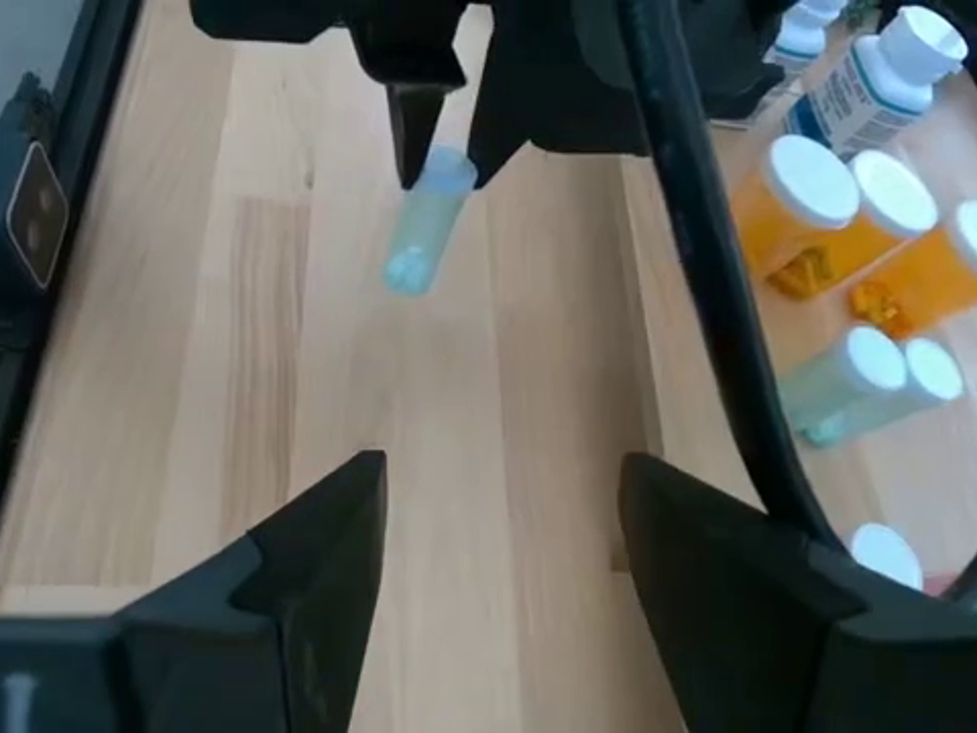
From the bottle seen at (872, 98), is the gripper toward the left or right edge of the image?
Left
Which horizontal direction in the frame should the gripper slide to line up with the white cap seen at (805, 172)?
Right
